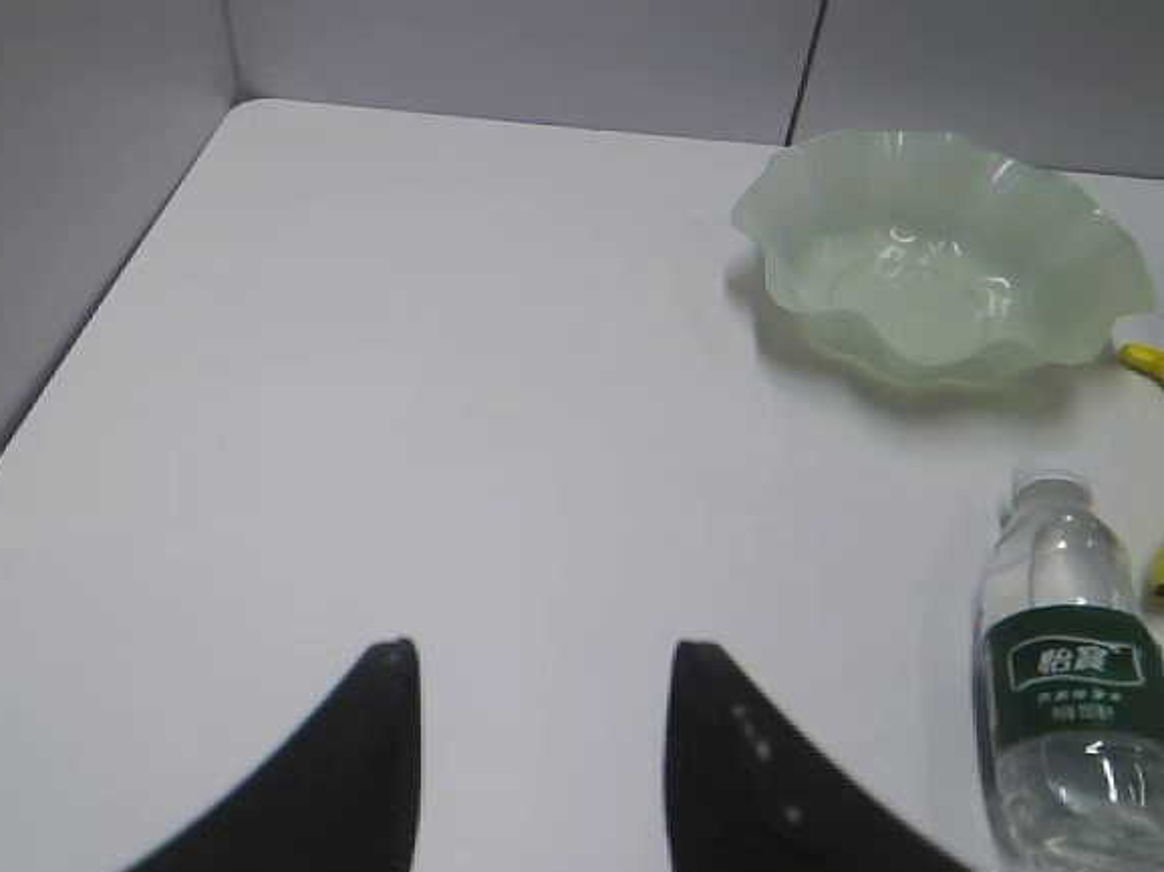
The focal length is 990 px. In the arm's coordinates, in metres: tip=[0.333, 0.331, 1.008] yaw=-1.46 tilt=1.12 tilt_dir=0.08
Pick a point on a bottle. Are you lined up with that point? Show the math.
Bottle: at (1066, 695)
Spot straight below the gripper: below the image
Offset right in the image ≈ 0.202 m
Offset up in the image ≈ 0.117 m
Image right, in the arm's axes = (cos(yaw), sin(yaw)) = (cos(-1.46), sin(-1.46)) = (0.111, -0.994)
Image up, in the arm's axes = (-sin(yaw), cos(yaw)) = (0.994, 0.111)
Move = offset right · image right + offset up · image up = 0.202 · (0.111, -0.994) + 0.117 · (0.994, 0.111) = (0.139, -0.188) m
New position = tip + move = (0.333, 0.331) + (0.139, -0.188) = (0.472, 0.143) m
Distance to move = √(0.139² + (-0.188)²) = 0.234 m
Lined up (within 0.02 m)? 0.234 ≥ 0.02, so no
